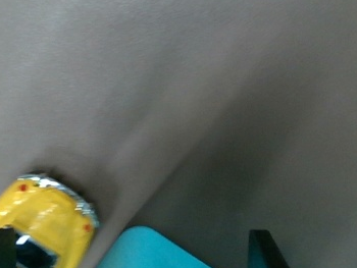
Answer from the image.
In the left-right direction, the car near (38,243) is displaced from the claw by 1.6 inches left.
